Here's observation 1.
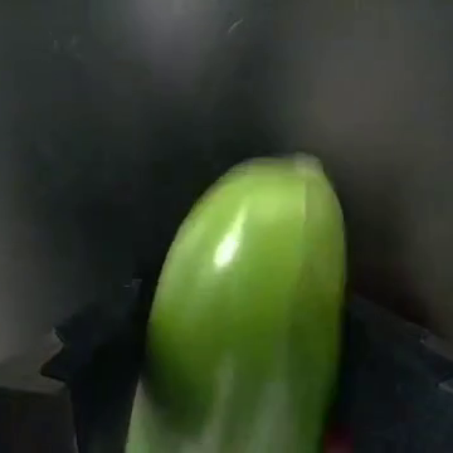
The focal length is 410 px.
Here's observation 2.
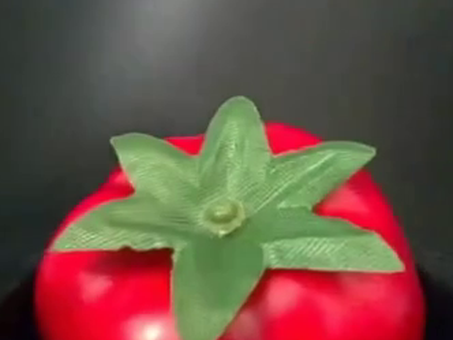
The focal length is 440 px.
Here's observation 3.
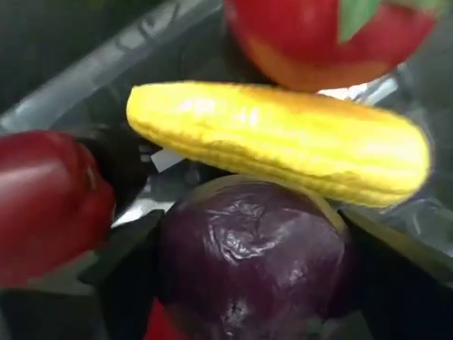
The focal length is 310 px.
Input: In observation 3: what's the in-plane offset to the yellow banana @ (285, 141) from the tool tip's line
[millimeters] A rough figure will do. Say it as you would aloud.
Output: right: eleven millimetres / up: twenty-eight millimetres
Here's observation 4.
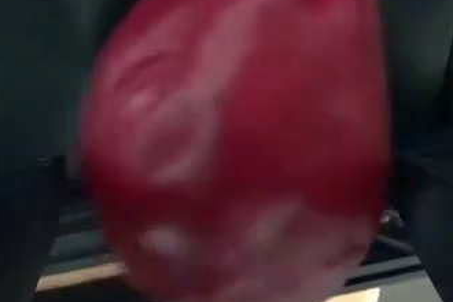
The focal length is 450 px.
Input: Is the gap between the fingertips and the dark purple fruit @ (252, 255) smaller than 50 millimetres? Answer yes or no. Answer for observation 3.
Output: yes
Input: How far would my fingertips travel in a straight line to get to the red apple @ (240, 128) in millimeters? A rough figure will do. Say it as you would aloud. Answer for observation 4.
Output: twenty-three millimetres
